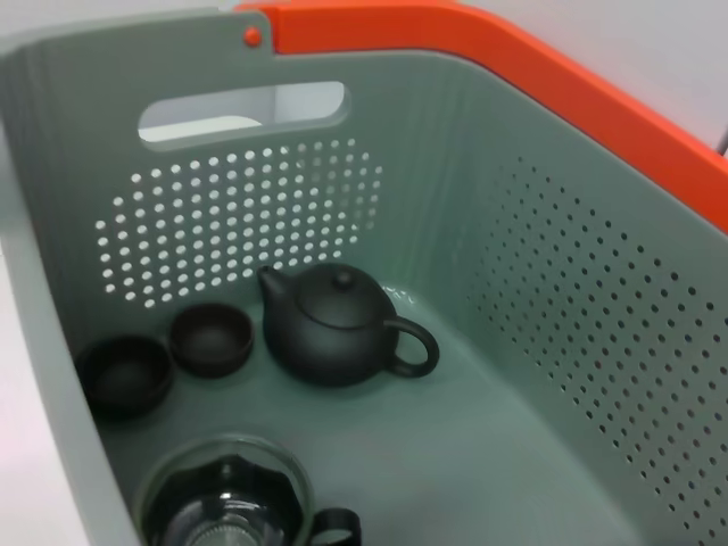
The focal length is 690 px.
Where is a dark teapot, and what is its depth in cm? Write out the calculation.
Position in the image: (336, 330)
Endpoints: (342, 264), (355, 383)
Apparent size = √((355 − 342)² + (383 − 264)²) = 120 px
Real size ≈ 6.8 cm
Depth = focal length × real size ÷ apparent size = 690 × 6.8 ÷ 120 = 39.1 cm
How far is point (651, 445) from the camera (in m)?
0.356
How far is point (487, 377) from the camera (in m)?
0.441
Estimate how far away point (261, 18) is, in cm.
33.0
